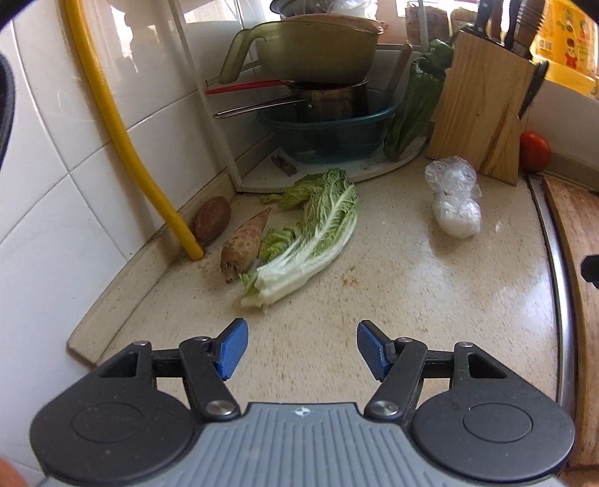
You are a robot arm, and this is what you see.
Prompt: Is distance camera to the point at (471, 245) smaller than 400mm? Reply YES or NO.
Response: YES

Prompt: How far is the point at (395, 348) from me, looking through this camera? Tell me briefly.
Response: 100mm.

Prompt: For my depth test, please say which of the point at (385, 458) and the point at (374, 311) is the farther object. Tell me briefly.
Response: My answer is the point at (374, 311).

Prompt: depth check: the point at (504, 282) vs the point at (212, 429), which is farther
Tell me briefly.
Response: The point at (504, 282) is the farther one.

